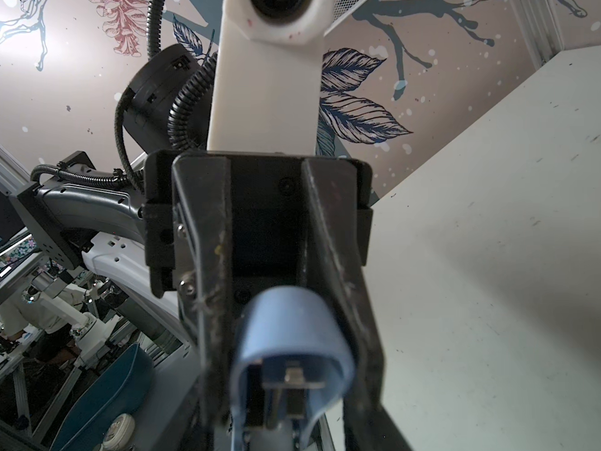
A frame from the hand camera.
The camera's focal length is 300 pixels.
depth of the spot at pixel 517,30 (cm) ... 66.8
depth of the spot at pixel 383,102 (cm) ... 67.1
depth of the spot at pixel 539,436 (cm) ... 26.7
depth of the spot at pixel 363,396 (cm) ... 6.5
